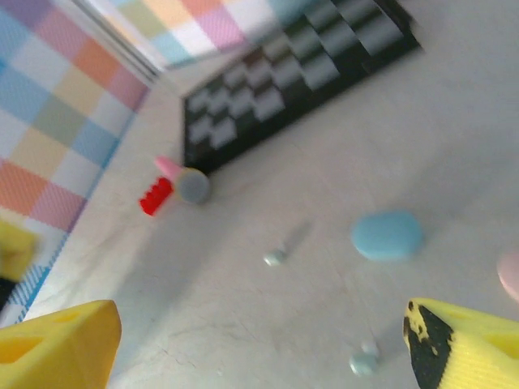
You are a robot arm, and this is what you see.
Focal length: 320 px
Estimate how far from the lens the tiny earbud at (x=274, y=258) is. (Unit: centimeters) Return JSON.
Answer:
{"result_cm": 35.2}
How far is the blue oval case from the end of the gripper fingers? (Unit: centimeters) Return JSON.
Answer:
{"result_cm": 22.0}
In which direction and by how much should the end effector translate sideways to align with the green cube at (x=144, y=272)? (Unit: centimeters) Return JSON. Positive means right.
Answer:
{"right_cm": null}
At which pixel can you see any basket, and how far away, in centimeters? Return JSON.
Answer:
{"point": null, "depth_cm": null}
